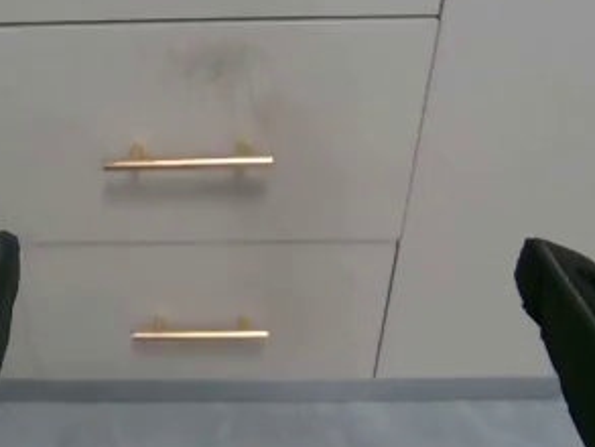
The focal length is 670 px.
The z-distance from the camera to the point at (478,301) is 28.3 inches.
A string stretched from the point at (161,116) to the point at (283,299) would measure 9.4 inches.
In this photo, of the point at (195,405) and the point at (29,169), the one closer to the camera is the point at (29,169).
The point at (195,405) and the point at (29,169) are 16.0 inches apart.
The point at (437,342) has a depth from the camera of 29.7 inches.
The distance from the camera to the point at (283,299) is 27.2 inches.
